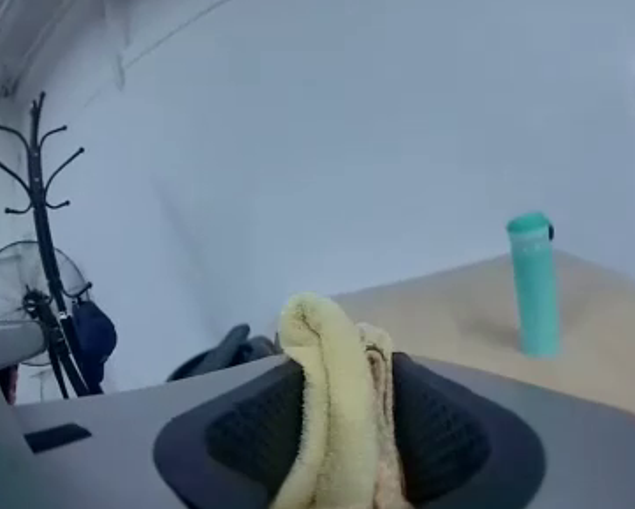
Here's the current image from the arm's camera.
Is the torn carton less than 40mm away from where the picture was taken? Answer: not in view
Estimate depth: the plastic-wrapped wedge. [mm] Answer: can't see any plastic-wrapped wedge
Where along the depth axis is the spot at pixel (472, 263), counting from the camera (mm)? Answer: 878mm
Point to the cloth. Answer: (331, 420)
